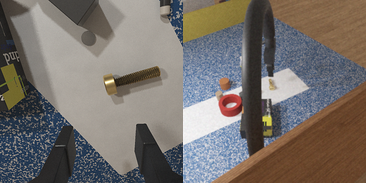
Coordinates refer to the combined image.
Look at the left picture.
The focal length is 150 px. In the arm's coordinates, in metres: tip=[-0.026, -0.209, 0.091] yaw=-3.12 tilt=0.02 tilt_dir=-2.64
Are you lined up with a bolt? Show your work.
Bolt: pixel (129, 78)
Where the gripper would land: (102, 85)
Error right in the image ≈ 0.037 m
Error up in the image ≈ 0.014 m
Image right, in the arm's axes = (cos(yaw), sin(yaw)) = (cos(-3.12), sin(-3.12)) = (-1.000, -0.022)
Image up, in the arm's axes = (-sin(yaw), cos(yaw)) = (0.022, -1.000)
Move = error right × image right + error up × image up = 0.037 × (-1.000, -0.022) + 0.014 × (0.022, -1.000) = (-0.037, -0.015) m
Goal = tip + move = (-0.026, -0.209) + (-0.037, -0.015) = (-0.063, -0.224) m
Length of the move = √((-0.037)² + (-0.015)²) = 0.040 m
Lined up (within 0.02 m)? 0.040 ≥ 0.02, so no
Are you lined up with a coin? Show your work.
Coin: pixel (88, 38)
Where the gripper would land: (102, 85)
Error right in the image ≈ -0.018 m
Error up in the image ≈ 0.069 m
Image right, in the arm's axes = (cos(yaw), sin(yaw)) = (cos(-3.12), sin(-3.12)) = (-1.000, -0.022)
Image up, in the arm's axes = (-sin(yaw), cos(yaw)) = (0.022, -1.000)
Move = error right × image right + error up × image up = -0.018 × (-1.000, -0.022) + 0.069 × (0.022, -1.000) = (0.020, -0.069) m
Goal = tip + move = (-0.026, -0.209) + (0.020, -0.069) = (-0.006, -0.278) m
Length of the move = √(0.020² + (-0.069)²) = 0.072 m
Lined up (within 0.02 m)? 0.072 ≥ 0.02, so no
